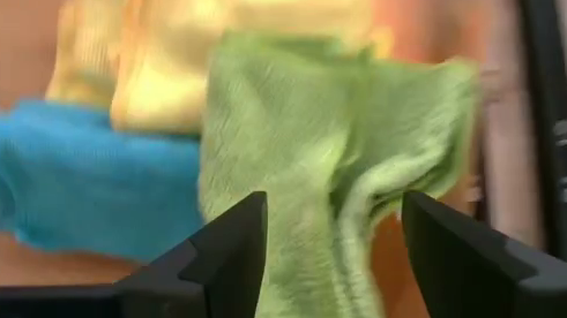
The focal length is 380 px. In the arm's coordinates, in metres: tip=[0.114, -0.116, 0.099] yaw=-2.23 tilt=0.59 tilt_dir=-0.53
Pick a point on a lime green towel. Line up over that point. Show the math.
Lime green towel: pixel (320, 142)
Spot straight below the gripper: (339, 212)
Gap right in the picture ≈ -0.007 m
Gap up in the picture ≈ 0.027 m
Picture right, in the arm's axes = (cos(yaw), sin(yaw)) = (cos(-2.23), sin(-2.23)) = (-0.612, -0.790)
Picture up, in the arm's axes = (-sin(yaw), cos(yaw)) = (0.790, -0.612)
Move = gap right * picture right + gap up * picture up = -0.007 * (-0.612, -0.790) + 0.027 * (0.790, -0.612) = (0.026, -0.011) m
Target = tip + move = (0.114, -0.116) + (0.026, -0.011) = (0.140, -0.127) m
Distance to move = sqrt(0.026^2 + (-0.011)^2) = 0.028 m
Already lined up (within 0.02 m)? 0.028 >= 0.02, so no
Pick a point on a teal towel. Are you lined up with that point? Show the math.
Teal towel: pixel (66, 176)
Spot straight below the gripper: (339, 212)
Gap right in the picture ≈ -0.135 m
Gap up in the picture ≈ 0.018 m
Picture right, in the arm's axes = (cos(yaw), sin(yaw)) = (cos(-2.23), sin(-2.23)) = (-0.612, -0.790)
Picture up, in the arm's axes = (-sin(yaw), cos(yaw)) = (0.790, -0.612)
Move = gap right * picture right + gap up * picture up = -0.135 * (-0.612, -0.790) + 0.018 * (0.790, -0.612) = (0.097, 0.096) m
Target = tip + move = (0.114, -0.116) + (0.097, 0.096) = (0.211, -0.020) m
Distance to move = sqrt(0.097^2 + 0.096^2) = 0.136 m
Lined up (within 0.02 m)? 0.136 >= 0.02, so no
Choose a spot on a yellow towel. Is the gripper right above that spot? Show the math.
Yellow towel: pixel (158, 38)
Spot straight below the gripper: (339, 212)
Gap right in the picture ≈ -0.089 m
Gap up in the picture ≈ 0.087 m
Picture right, in the arm's axes = (cos(yaw), sin(yaw)) = (cos(-2.23), sin(-2.23)) = (-0.612, -0.790)
Picture up, in the arm's axes = (-sin(yaw), cos(yaw)) = (0.790, -0.612)
Move = gap right * picture right + gap up * picture up = -0.089 * (-0.612, -0.790) + 0.087 * (0.790, -0.612) = (0.123, 0.017) m
Target = tip + move = (0.114, -0.116) + (0.123, 0.017) = (0.237, -0.099) m
Distance to move = sqrt(0.123^2 + 0.017^2) = 0.124 m
Lined up (within 0.02 m)? 0.124 >= 0.02, so no
